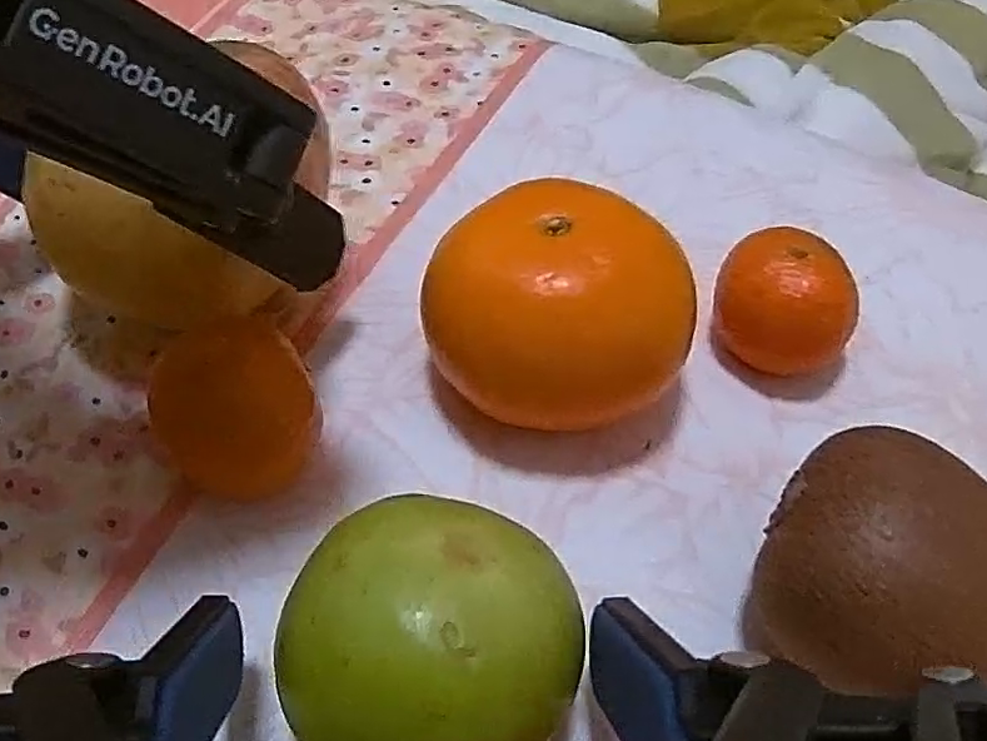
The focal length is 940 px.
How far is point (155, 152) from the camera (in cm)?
12.1
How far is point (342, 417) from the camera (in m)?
0.21
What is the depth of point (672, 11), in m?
0.64
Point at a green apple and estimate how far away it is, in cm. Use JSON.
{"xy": [429, 652], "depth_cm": 11.9}
